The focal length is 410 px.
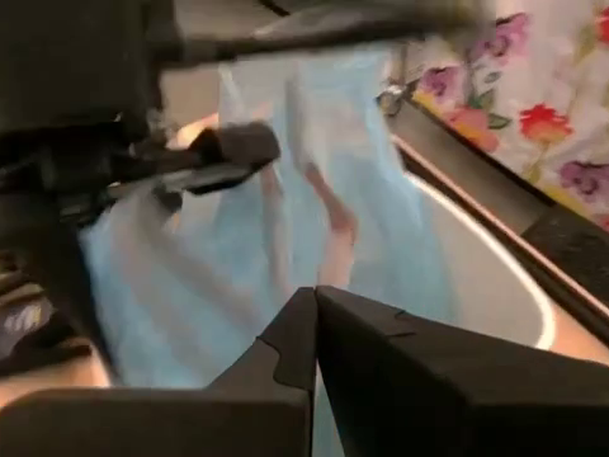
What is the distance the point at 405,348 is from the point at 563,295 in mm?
558

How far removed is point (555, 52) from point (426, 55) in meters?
0.485

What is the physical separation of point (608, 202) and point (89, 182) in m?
1.478

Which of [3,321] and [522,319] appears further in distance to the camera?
[3,321]

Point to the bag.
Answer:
[246, 254]

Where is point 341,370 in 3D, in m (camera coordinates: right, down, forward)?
(0.006, 0.024, 0.069)

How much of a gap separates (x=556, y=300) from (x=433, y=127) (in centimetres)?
147.9

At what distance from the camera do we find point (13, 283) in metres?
0.567

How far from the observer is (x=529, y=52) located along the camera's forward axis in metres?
1.256

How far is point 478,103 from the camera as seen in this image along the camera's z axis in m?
1.487

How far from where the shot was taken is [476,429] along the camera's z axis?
3.5 cm

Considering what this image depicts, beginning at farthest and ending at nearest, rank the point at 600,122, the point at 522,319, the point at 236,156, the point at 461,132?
the point at 461,132 > the point at 600,122 > the point at 522,319 > the point at 236,156

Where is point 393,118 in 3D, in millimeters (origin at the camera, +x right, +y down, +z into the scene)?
(412, -511, 1951)

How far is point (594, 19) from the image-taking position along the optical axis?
107.4 cm

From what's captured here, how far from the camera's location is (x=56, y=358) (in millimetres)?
503

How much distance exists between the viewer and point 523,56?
1.277m

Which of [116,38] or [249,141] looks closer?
[116,38]

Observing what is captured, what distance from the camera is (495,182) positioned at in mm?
1656
